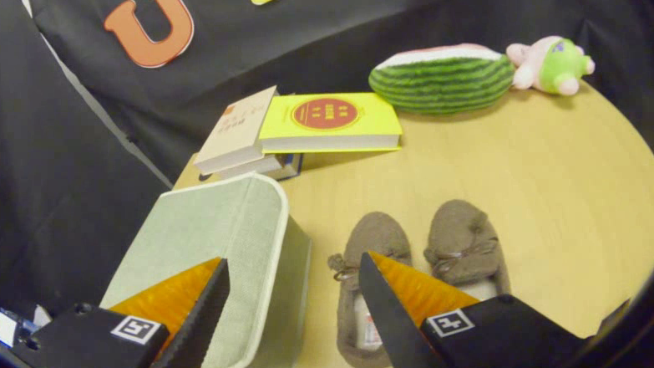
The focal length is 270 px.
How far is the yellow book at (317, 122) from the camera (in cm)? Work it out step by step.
Actual size ≈ 27.5 cm
Edges: (262, 124), (397, 120)
Size in pixels = √((397 − 262)² + (124 − 120)²) = 135 px
Distance = focal length × actual size ÷ size in pixels = 270 × 27.5 ÷ 135 = 55.0 cm
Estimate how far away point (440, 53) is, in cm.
43.7
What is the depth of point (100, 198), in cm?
84.9
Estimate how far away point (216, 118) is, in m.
0.90
